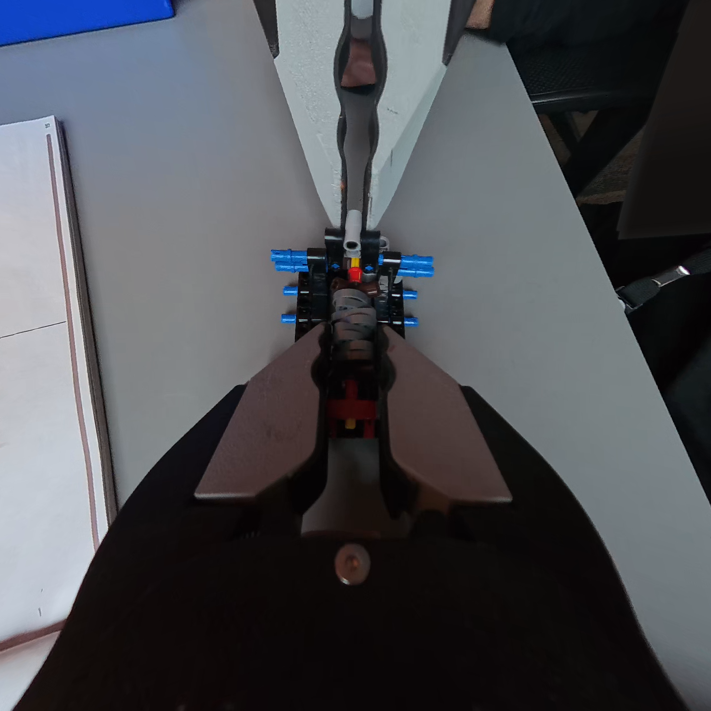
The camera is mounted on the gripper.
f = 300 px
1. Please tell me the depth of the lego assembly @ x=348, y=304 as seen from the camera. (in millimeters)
133 millimeters, roughly.
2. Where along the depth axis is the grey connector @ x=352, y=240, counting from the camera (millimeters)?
Looks like 125 millimeters.
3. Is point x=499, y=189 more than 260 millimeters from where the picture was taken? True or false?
False
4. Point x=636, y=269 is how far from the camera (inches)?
8.4 inches or so.
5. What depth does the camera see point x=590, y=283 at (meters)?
Maybe 0.179 meters.
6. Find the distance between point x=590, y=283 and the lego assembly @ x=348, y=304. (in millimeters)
Estimated: 153 millimeters.
